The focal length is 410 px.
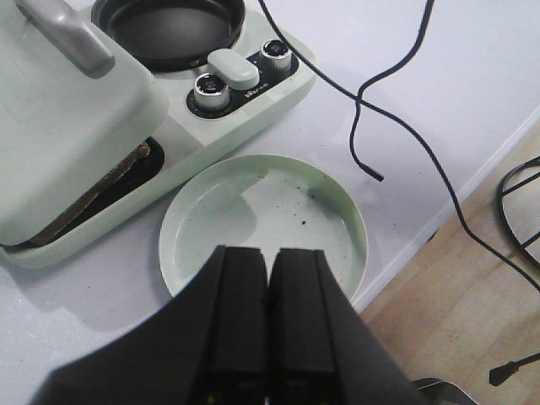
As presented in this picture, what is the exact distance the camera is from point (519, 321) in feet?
3.72

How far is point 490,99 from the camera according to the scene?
0.51m

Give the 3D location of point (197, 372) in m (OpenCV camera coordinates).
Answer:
(-0.012, 0.030, 0.066)

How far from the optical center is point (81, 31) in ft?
0.96

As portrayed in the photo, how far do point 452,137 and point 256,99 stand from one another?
23.0 cm

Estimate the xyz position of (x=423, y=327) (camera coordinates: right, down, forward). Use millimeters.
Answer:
(409, 385, 1113)

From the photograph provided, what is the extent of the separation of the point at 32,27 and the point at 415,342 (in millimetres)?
1087

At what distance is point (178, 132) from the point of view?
38.2 cm

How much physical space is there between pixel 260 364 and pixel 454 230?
53.24 inches

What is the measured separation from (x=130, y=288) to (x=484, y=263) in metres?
1.16

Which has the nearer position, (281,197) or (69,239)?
(69,239)

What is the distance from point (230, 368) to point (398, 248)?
342 mm

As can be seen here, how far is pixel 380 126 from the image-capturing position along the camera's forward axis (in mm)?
475

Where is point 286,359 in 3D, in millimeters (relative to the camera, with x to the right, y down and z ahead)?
(3, 31, 72)

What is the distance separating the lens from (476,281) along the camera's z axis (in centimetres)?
119.5

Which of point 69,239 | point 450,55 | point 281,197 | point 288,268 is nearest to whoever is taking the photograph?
point 288,268

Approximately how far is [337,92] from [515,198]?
1140mm

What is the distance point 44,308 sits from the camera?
34.5 centimetres

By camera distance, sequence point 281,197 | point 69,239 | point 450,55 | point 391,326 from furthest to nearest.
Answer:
1. point 391,326
2. point 450,55
3. point 281,197
4. point 69,239

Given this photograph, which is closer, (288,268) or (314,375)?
(314,375)

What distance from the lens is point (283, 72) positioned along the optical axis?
0.43 meters

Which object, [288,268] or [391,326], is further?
[391,326]

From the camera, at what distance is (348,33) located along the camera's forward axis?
56.7cm
